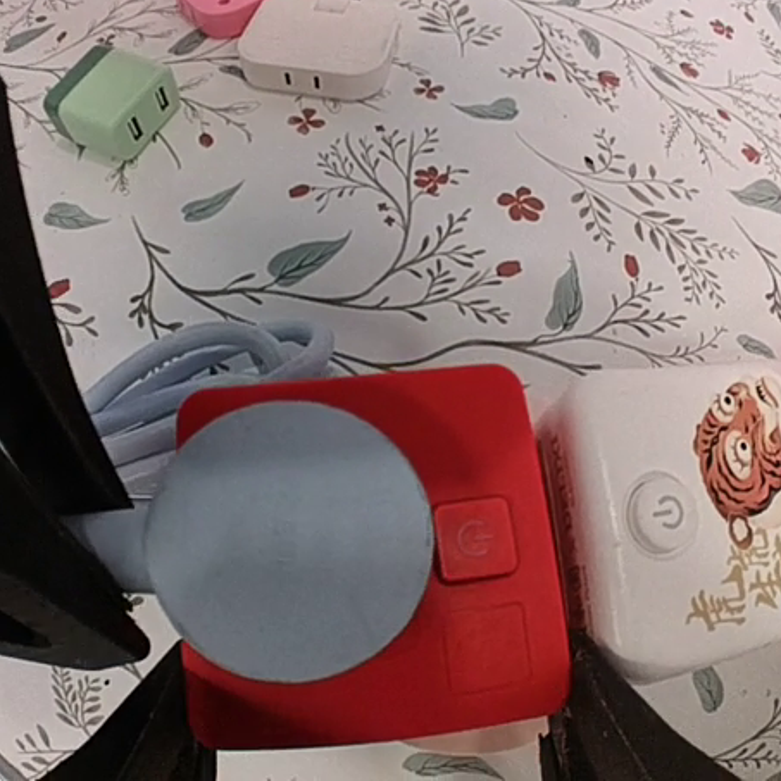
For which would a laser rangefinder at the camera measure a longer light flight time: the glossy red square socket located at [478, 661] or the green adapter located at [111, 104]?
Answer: the green adapter
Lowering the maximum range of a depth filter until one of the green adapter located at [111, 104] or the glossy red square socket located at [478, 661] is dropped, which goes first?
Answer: the green adapter
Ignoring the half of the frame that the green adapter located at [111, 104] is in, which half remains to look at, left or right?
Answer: right
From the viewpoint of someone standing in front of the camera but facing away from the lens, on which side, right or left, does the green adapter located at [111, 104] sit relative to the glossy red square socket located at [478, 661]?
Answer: left
